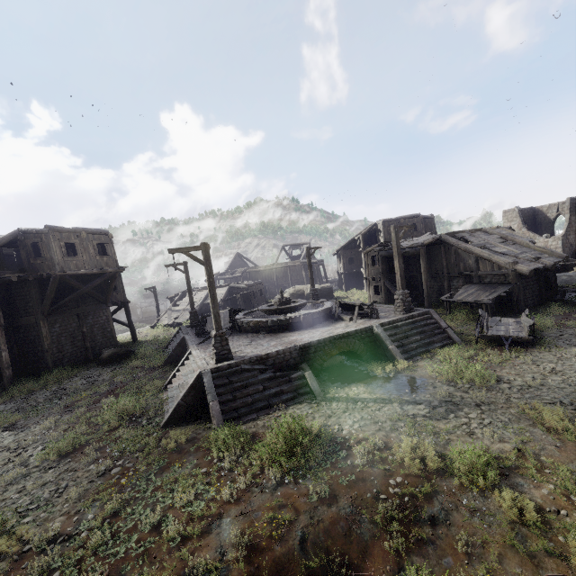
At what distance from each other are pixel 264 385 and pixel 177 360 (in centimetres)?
917

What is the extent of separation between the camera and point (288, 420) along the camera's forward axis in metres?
8.53

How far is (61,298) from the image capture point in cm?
2053

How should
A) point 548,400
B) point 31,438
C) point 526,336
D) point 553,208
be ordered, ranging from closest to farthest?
point 548,400 → point 31,438 → point 526,336 → point 553,208

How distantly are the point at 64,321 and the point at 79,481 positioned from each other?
16.5 meters

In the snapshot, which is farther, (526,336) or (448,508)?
(526,336)

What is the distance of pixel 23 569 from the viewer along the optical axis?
5.45 metres

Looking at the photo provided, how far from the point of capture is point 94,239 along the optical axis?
69.8ft

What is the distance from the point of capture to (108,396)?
45.2 ft

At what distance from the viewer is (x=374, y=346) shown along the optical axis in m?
13.8

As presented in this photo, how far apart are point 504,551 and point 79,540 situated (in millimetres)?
7932

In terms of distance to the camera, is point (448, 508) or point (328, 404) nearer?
point (448, 508)

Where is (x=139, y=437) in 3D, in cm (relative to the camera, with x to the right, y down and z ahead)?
(-482, 487, 937)

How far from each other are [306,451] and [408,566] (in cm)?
305

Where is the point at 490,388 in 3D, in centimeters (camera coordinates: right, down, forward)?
(676, 334, 959)

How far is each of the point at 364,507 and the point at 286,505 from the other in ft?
5.36

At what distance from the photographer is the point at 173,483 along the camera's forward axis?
709 cm

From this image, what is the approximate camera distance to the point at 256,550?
17.1 ft

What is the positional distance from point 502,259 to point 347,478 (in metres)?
18.8

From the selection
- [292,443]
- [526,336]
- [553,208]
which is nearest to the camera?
[292,443]

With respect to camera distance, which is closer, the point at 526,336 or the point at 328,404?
the point at 328,404

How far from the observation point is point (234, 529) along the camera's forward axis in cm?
551

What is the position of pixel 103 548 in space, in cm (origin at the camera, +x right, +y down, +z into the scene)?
(-358, 505, 558)
